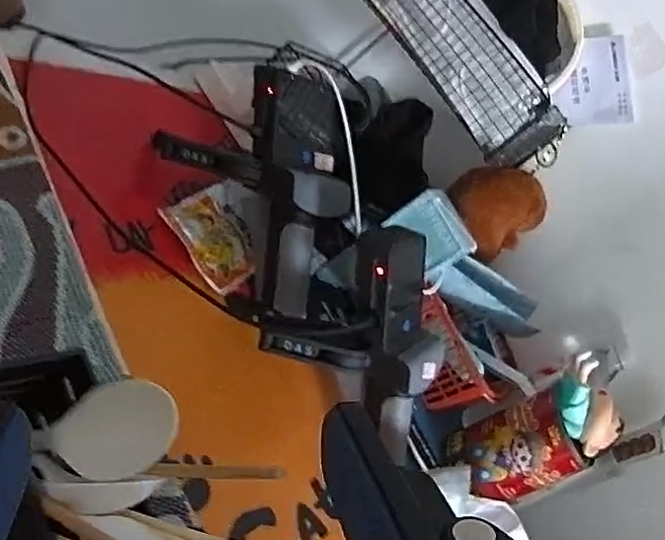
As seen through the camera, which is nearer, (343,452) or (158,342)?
(343,452)

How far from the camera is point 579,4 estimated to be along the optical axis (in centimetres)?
65.5

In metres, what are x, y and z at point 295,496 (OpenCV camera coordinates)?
(-0.022, 0.174, 0.450)

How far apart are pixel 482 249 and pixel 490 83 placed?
182 millimetres

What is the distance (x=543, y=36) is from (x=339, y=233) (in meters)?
0.30

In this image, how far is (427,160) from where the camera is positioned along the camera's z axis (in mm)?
778

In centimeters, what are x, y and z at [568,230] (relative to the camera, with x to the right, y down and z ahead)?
(28.9, -4.5, 69.8)

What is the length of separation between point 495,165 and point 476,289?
13.9 cm

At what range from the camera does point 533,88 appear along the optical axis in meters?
0.56

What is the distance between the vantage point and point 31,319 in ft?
1.11

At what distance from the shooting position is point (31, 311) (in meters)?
0.34

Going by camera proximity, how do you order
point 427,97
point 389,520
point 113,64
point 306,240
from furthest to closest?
point 427,97, point 113,64, point 306,240, point 389,520

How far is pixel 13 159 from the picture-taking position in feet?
1.27

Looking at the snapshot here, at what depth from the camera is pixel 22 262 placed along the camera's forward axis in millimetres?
352

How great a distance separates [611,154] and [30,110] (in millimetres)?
619

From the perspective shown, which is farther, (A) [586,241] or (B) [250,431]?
(A) [586,241]

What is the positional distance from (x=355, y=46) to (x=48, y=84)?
18.50 inches

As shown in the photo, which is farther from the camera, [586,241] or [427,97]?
[427,97]

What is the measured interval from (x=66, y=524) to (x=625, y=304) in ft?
2.17

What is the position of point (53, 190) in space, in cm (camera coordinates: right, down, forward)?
(-20.3, -6.0, 41.3)

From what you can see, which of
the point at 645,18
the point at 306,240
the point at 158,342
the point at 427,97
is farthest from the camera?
the point at 427,97

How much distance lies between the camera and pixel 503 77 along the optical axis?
573 mm

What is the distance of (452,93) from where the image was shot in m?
0.60
